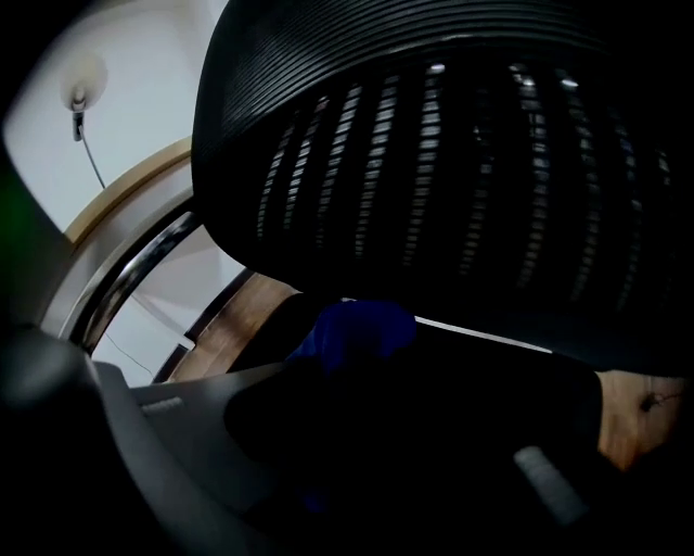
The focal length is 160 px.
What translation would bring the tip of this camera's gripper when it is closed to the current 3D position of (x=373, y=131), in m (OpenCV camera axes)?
(0.019, -0.114, -0.050)

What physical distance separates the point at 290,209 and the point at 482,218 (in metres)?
0.106

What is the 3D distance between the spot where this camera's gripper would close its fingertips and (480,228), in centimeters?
10.9

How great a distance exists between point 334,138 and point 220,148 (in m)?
0.104

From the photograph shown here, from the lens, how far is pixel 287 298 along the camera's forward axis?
27.9 centimetres

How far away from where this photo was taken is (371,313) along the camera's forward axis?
117 millimetres

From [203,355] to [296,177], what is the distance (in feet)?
4.176

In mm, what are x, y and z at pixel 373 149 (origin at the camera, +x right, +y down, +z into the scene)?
(12, -54, 61)

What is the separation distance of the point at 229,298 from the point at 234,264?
26.6 centimetres

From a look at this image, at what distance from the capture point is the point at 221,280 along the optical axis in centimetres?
105.8

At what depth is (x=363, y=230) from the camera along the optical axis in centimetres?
8.9

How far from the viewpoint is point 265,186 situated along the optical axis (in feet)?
0.318

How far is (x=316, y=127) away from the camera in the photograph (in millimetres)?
65

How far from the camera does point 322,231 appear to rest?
103 millimetres

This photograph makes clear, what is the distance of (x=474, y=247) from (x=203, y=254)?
1.353m

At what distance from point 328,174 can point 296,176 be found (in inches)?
0.84

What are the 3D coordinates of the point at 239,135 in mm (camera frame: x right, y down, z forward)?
(-74, -96, 81)

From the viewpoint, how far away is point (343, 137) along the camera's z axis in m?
0.063

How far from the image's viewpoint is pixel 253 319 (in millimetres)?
905

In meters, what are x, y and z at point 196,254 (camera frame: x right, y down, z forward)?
(-1.008, -0.128, 0.881)
